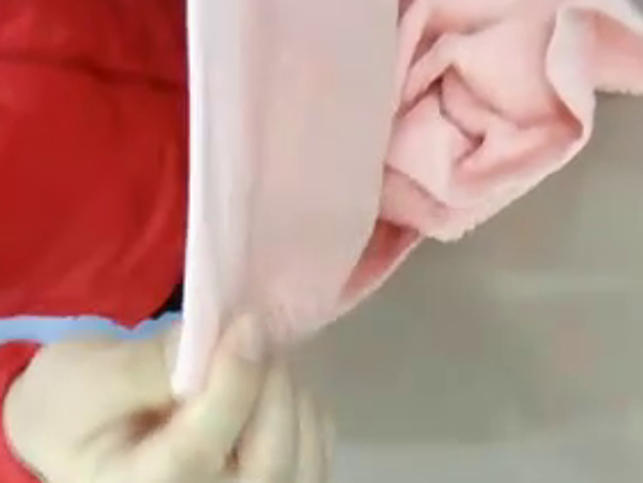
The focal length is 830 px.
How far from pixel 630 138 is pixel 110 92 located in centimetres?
42.7

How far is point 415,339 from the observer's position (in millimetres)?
652

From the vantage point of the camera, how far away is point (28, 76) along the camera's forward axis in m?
0.632

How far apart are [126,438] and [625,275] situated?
0.397m

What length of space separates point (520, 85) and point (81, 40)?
36.2 cm

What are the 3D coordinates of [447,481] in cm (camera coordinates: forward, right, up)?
(62.8, 9.9, -18.7)

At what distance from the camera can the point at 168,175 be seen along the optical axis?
0.772m

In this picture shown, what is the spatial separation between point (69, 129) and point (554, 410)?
446 millimetres

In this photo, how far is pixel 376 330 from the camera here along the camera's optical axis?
26.41 inches

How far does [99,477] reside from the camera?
0.302 meters

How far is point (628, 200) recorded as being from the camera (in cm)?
57.2

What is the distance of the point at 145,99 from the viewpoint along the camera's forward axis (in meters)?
0.742

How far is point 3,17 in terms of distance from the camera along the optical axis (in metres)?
0.615

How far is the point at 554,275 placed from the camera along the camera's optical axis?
597 millimetres

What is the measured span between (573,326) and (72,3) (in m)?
0.481

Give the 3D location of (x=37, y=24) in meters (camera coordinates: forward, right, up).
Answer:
(0.637, -0.228, 0.182)

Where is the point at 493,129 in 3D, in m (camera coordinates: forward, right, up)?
(0.553, 0.115, 0.078)

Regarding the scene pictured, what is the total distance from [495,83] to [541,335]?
0.188 metres
